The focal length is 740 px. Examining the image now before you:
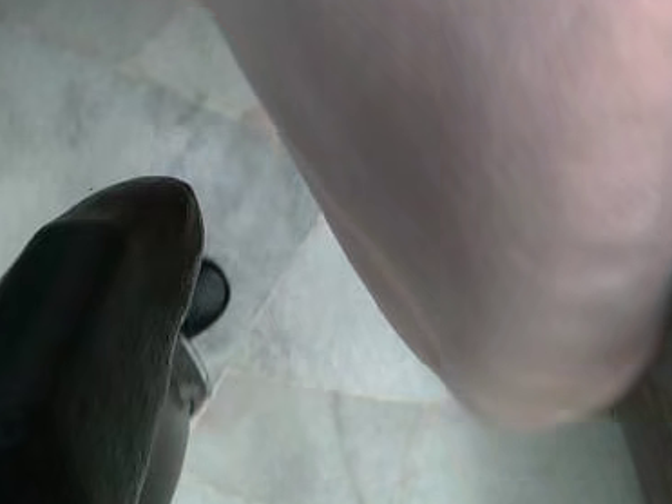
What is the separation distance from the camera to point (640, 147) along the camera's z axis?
0.068 metres

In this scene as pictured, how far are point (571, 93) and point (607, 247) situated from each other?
18 mm

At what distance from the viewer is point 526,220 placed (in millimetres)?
70

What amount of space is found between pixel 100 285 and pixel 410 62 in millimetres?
36

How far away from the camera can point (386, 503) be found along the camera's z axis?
2.197 ft

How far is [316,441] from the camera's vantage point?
2.158ft

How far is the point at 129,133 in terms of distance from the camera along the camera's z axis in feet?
1.997

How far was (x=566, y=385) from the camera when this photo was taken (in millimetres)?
84

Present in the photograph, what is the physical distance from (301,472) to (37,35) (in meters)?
0.438

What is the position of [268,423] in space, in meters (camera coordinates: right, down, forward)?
(-0.059, 0.149, 0.653)

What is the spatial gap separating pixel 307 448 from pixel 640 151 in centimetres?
62.0

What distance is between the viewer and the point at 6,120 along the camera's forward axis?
60.6cm

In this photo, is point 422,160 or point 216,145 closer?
point 422,160

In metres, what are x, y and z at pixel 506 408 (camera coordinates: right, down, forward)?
(0.020, 0.018, 0.088)

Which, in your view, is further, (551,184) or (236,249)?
(236,249)

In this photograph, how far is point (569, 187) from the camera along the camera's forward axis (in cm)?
6.8

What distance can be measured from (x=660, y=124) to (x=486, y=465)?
2.125ft

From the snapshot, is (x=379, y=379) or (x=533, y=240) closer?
(x=533, y=240)

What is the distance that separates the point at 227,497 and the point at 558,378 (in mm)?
618

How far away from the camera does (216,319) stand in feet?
2.118

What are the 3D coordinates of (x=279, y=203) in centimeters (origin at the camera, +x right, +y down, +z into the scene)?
(-4.8, -4.3, 62.9)
